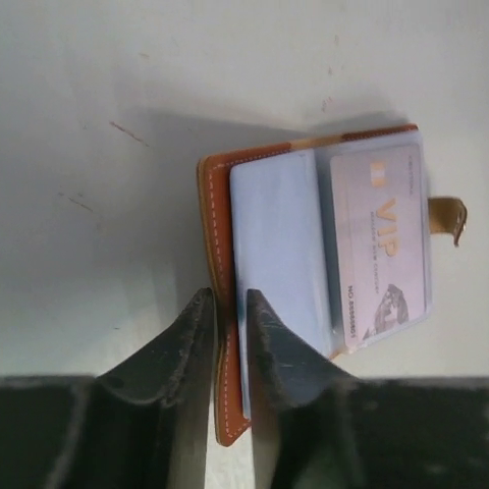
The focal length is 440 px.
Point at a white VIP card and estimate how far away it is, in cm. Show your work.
Pixel: (376, 177)
Edge pixels: (375, 149), (390, 333)
Size in the image = √((390 - 375)² + (333 - 149)²) = 185 px
Physical size ≈ 8.8 cm
Distance from the camera = focal length × physical size / size in the image = 440 × 8.8 / 185 = 20.9 cm
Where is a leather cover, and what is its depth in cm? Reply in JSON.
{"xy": [214, 165], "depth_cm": 14.3}
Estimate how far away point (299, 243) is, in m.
0.175
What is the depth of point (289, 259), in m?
0.172
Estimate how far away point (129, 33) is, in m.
0.143
